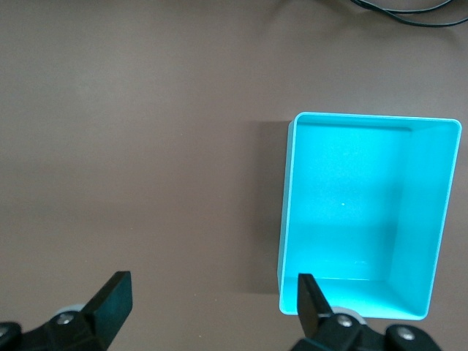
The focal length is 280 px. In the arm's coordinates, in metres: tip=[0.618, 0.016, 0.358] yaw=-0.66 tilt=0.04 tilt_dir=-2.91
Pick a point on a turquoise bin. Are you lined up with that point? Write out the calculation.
Turquoise bin: at (368, 180)
Going straight down, the gripper lands at: (232, 181)
Gap right in the picture ≈ 0.248 m
Gap up in the picture ≈ -0.004 m
Picture right, in the arm's axes = (cos(yaw), sin(yaw)) = (cos(-0.66), sin(-0.66)) = (0.790, -0.613)
Picture up, in the arm's axes = (-sin(yaw), cos(yaw)) = (0.613, 0.790)
Move = gap right * picture right + gap up * picture up = 0.248 * (0.790, -0.613) + (-0.004) * (0.613, 0.790) = (0.193, -0.155) m
Target = tip + move = (0.618, 0.016) + (0.193, -0.155) = (0.811, -0.139) m
Length of the move = sqrt(0.193^2 + (-0.155)^2) = 0.248 m
Lined up (within 0.02 m)? 0.248 >= 0.02, so no
